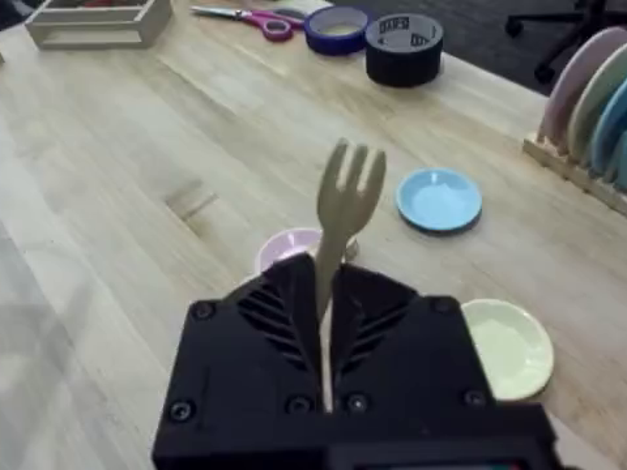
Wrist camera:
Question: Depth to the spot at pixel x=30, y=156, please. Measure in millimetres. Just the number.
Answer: 569

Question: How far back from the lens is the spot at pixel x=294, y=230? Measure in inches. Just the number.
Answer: 17.4

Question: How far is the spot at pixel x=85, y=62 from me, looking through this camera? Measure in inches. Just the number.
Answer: 27.5

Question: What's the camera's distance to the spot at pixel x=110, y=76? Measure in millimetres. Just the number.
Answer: 666

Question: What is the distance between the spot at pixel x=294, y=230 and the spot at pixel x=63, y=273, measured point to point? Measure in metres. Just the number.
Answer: 0.220

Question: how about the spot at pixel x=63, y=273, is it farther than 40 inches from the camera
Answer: No

